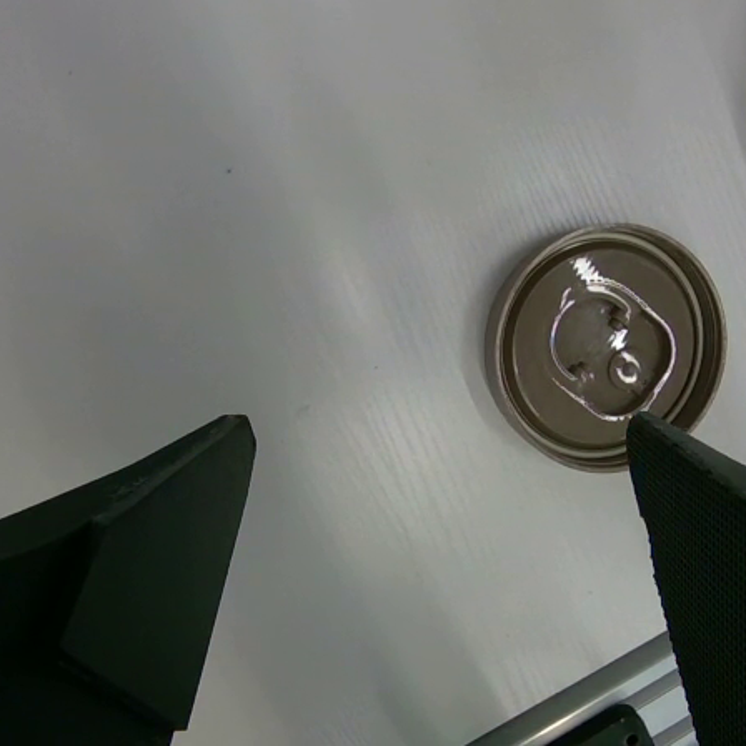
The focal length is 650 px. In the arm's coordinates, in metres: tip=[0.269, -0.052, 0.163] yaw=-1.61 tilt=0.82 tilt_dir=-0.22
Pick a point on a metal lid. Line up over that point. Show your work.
Metal lid: at (608, 322)
Going straight down, the gripper lands at: (375, 366)
Gap right in the picture ≈ 0.110 m
Gap up in the picture ≈ 0.019 m
Picture right, in the arm's axes = (cos(yaw), sin(yaw)) = (cos(-1.61), sin(-1.61)) = (-0.039, -0.999)
Picture up, in the arm's axes = (-sin(yaw), cos(yaw)) = (0.999, -0.039)
Move = gap right × picture right + gap up × picture up = 0.110 × (-0.039, -0.999) + 0.019 × (0.999, -0.039) = (0.015, -0.111) m
New position = tip + move = (0.269, -0.052) + (0.015, -0.111) = (0.284, -0.163) m
Length of the move = √(0.015² + (-0.111)²) = 0.112 m
Already lined up (within 0.02 m)? 0.112 ≥ 0.02, so no
